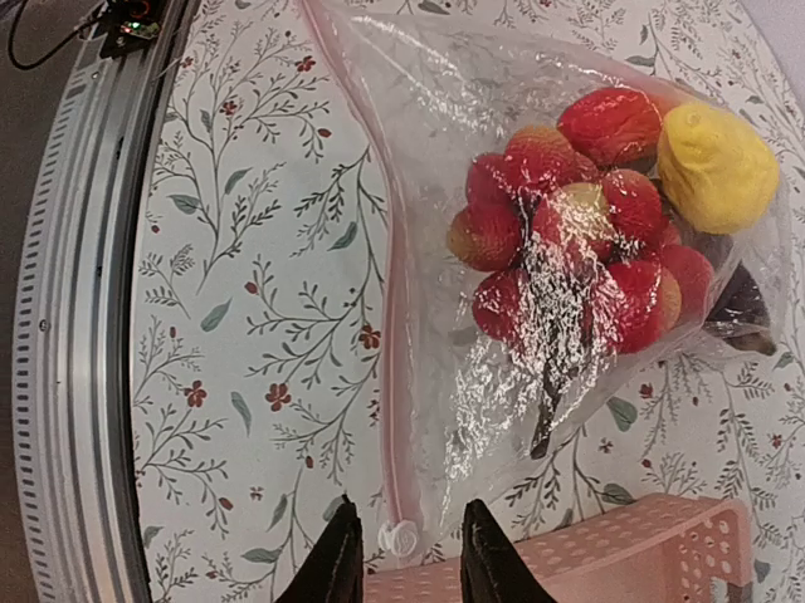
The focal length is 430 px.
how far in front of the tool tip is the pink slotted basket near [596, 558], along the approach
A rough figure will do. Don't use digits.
forty-two millimetres
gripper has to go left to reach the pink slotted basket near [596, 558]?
no
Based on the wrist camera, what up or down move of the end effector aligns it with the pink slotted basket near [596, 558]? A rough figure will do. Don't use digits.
down: one hundred eleven millimetres
